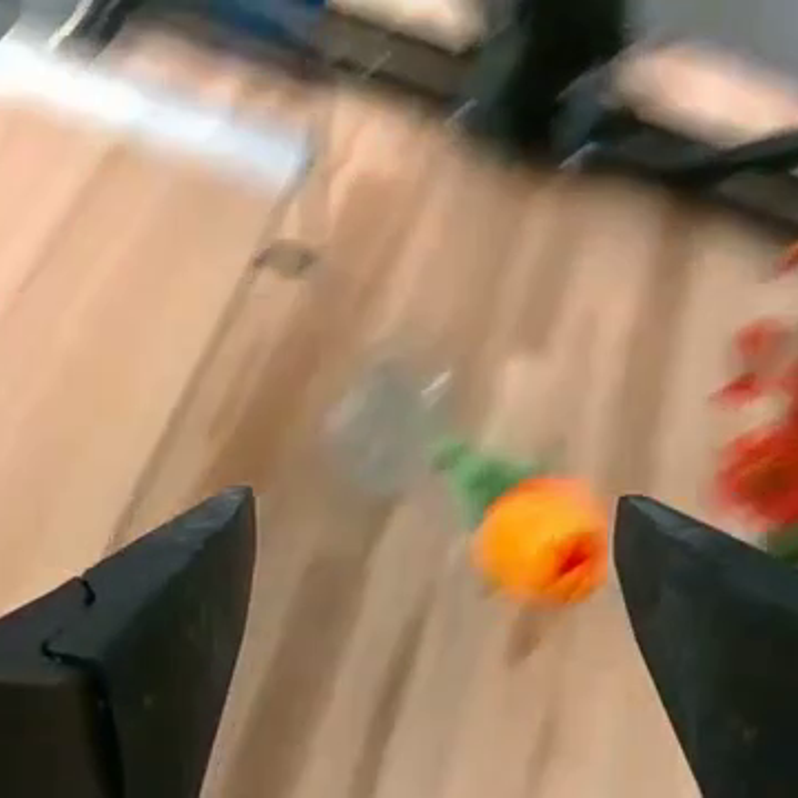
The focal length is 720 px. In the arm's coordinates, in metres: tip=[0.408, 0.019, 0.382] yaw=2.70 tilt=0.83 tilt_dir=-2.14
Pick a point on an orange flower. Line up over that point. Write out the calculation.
Orange flower: at (537, 544)
Going straight down, the gripper lands at: (317, 710)
Error right in the image ≈ 0.043 m
Error up in the image ≈ 0.023 m
Image right, in the arm's axes = (cos(yaw), sin(yaw)) = (cos(2.70), sin(2.70)) = (-0.904, 0.427)
Image up, in the arm's axes = (-sin(yaw), cos(yaw)) = (-0.427, -0.904)
Move = error right × image right + error up × image up = 0.043 × (-0.904, 0.427) + 0.023 × (-0.427, -0.904) = (-0.049, -0.002) m
Goal = tip + move = (0.408, 0.019) + (-0.049, -0.002) = (0.359, 0.017) m
Distance to move = √((-0.049)² + (-0.002)²) = 0.049 m
Lined up already (within 0.02 m)? 0.049 ≥ 0.02, so no
